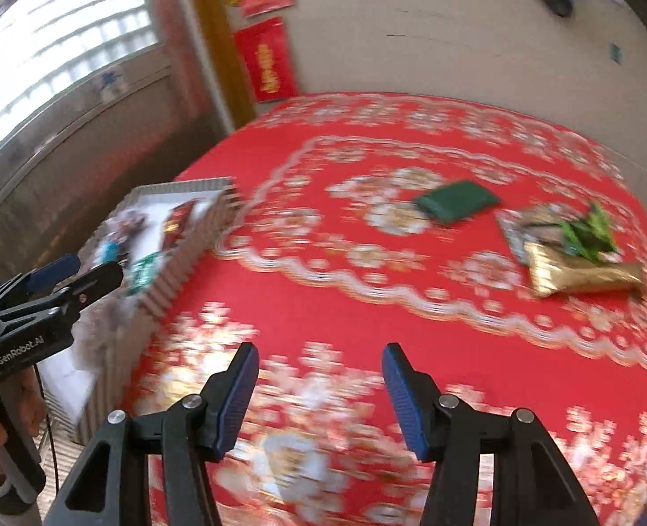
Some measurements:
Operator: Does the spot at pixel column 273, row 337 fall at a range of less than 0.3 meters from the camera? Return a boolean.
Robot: true
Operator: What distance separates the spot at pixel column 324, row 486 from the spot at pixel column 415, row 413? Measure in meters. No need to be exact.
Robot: 0.11 meters
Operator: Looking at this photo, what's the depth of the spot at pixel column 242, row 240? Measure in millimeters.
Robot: 280 millimeters
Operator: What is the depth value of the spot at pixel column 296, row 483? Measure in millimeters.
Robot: 127 millimeters
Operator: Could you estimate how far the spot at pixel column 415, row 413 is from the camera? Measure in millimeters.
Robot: 71 millimeters
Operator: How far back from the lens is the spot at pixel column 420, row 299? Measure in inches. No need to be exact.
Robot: 8 inches
